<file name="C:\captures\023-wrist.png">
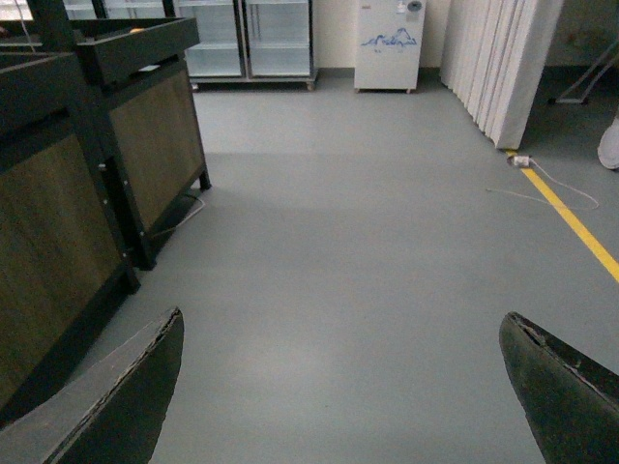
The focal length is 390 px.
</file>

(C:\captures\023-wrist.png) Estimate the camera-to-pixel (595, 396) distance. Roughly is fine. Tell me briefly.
3 inches, roughly.

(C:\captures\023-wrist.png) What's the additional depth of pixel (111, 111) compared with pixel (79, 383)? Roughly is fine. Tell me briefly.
Roughly 42 inches.

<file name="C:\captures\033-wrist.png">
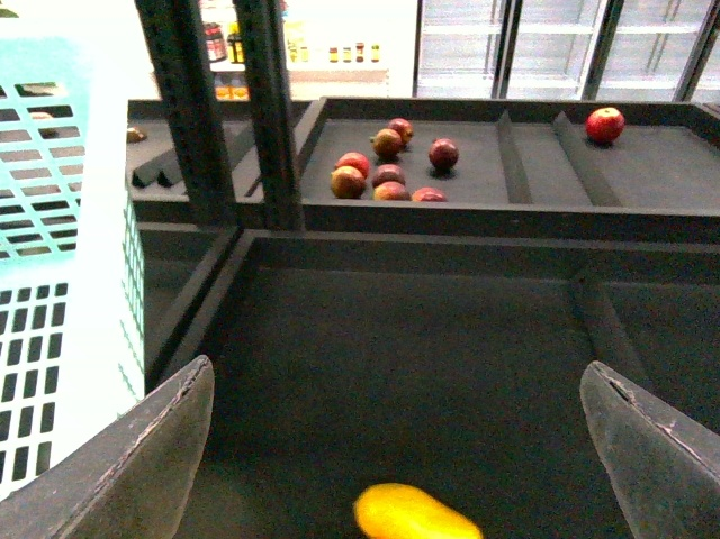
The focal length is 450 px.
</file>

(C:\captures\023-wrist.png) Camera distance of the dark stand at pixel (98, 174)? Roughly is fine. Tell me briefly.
That's 43 inches.

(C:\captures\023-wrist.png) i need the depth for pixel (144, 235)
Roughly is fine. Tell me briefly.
Roughly 50 inches.

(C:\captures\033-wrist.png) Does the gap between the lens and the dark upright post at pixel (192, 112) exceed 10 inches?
Yes

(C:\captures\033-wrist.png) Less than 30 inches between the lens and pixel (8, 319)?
Yes

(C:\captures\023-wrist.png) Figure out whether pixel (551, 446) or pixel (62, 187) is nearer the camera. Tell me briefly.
Should be pixel (551, 446).

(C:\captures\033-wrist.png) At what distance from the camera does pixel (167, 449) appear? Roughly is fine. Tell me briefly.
Somewhere near 3 inches.

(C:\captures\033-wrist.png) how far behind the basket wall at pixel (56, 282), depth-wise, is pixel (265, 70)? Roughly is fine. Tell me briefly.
by 10 inches

